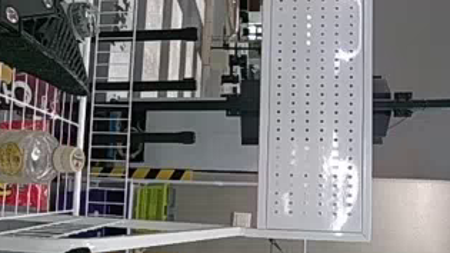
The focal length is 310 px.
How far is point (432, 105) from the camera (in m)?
1.353
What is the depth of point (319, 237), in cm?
52.7
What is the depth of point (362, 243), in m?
2.022
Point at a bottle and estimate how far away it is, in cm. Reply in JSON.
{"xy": [20, 156], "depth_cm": 33.4}
